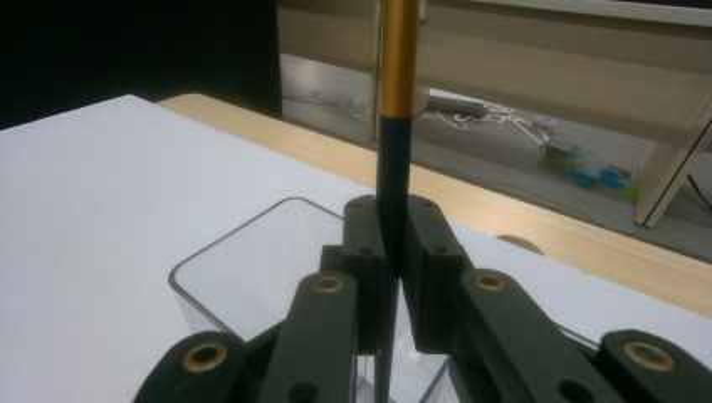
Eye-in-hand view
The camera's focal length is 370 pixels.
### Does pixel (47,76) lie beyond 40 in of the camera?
no

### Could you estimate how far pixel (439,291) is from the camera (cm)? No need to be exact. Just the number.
8

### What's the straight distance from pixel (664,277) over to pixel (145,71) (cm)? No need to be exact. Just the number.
102

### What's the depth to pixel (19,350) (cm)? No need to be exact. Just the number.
20

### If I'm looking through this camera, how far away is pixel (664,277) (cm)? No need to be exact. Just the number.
29

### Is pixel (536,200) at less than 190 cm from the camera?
yes

